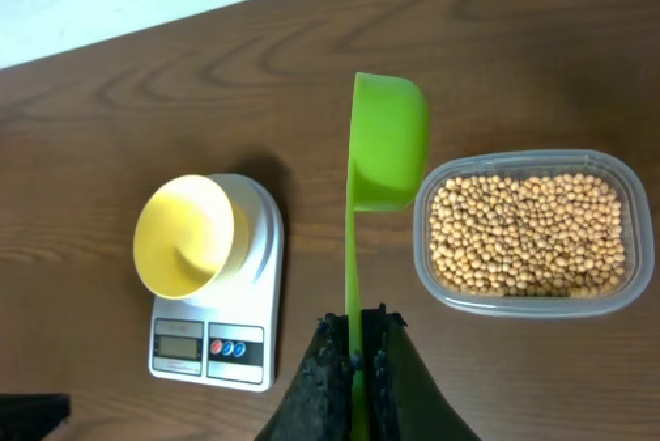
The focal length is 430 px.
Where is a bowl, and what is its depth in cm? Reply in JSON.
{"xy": [520, 165], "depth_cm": 32.6}
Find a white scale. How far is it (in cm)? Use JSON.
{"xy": [212, 329], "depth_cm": 43.9}
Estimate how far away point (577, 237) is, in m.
0.319
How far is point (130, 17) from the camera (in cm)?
61.7
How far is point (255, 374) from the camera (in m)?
0.413
